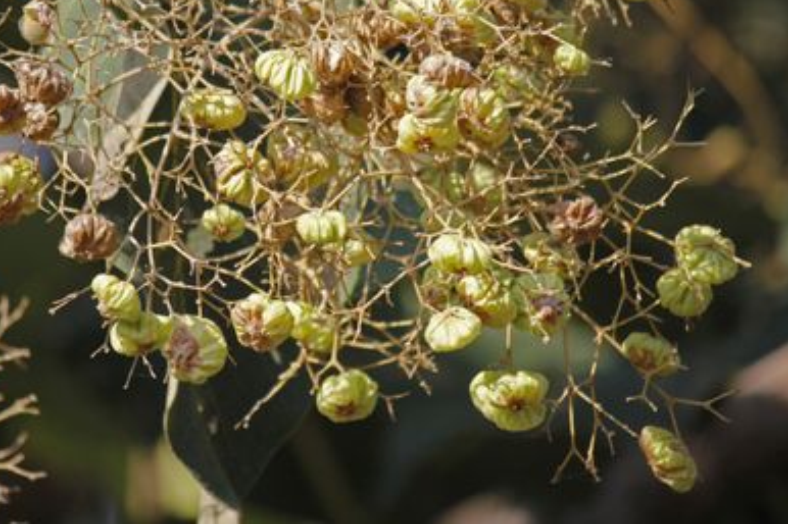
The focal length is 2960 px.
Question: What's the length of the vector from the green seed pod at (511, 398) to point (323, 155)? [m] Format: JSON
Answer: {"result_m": 0.095}

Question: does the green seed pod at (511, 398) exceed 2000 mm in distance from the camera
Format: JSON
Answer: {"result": false}

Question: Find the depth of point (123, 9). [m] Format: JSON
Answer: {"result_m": 0.941}

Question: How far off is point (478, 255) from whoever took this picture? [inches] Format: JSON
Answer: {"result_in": 34.7}

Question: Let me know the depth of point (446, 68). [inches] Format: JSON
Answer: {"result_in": 34.3}

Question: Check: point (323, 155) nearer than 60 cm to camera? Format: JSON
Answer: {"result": false}

